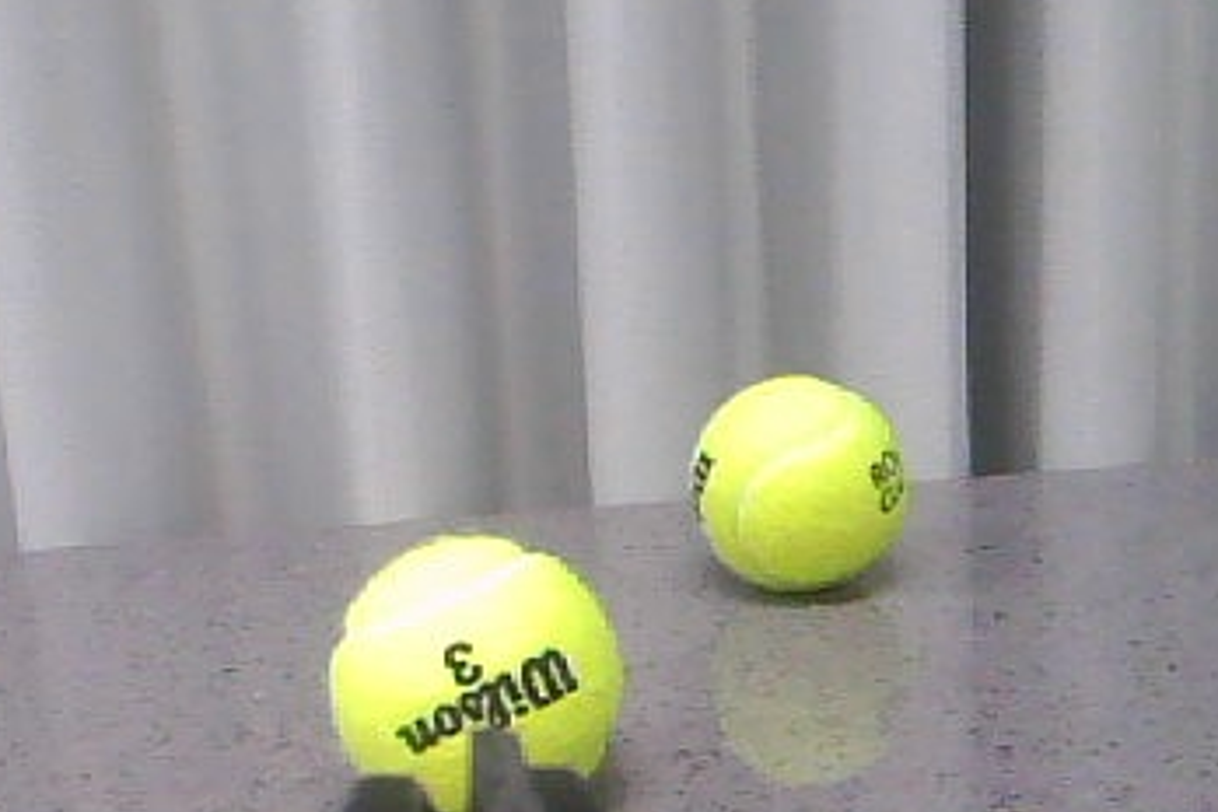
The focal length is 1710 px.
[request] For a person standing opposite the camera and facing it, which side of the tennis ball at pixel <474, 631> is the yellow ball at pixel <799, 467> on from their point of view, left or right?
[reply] left
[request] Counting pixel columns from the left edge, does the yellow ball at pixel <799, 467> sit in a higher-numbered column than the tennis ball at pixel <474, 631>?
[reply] yes
